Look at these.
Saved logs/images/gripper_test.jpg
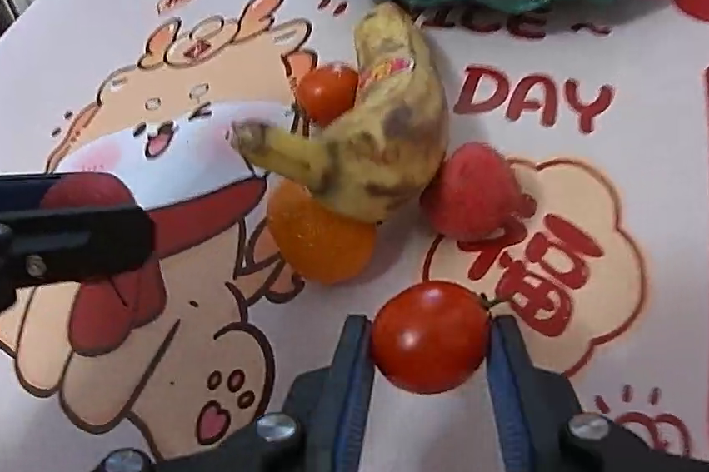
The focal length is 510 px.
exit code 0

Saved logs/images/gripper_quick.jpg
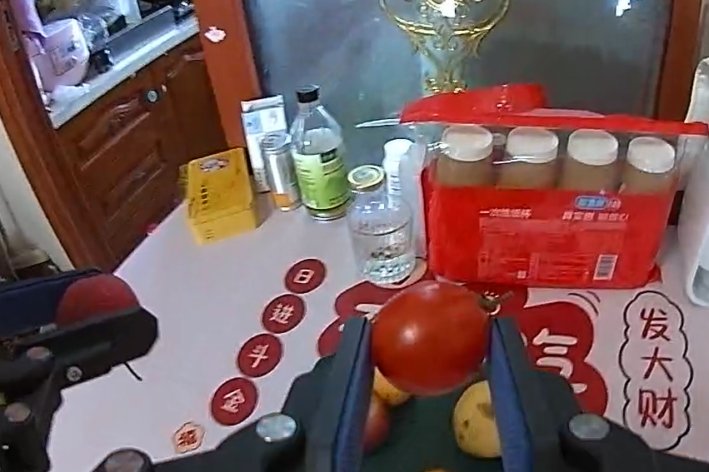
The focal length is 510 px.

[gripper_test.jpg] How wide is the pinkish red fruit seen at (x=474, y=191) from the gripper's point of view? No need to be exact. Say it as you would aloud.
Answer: Three centimetres.
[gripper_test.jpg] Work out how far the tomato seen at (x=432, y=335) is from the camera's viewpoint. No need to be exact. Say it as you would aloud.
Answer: Ten centimetres.
